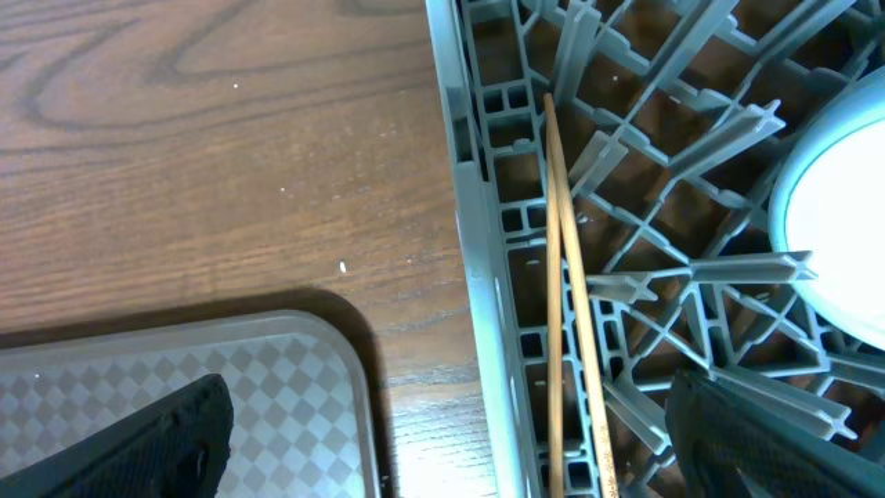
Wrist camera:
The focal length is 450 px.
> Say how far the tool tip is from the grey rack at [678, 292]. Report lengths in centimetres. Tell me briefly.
About 18.2 cm from the grey rack at [678, 292].
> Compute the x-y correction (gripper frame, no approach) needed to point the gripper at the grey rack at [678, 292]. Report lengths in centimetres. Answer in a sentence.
Shift 12.2 cm right and 4.5 cm down.
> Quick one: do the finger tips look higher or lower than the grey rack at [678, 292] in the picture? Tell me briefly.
In the picture, the finger tips appear lower than the grey rack at [678, 292].
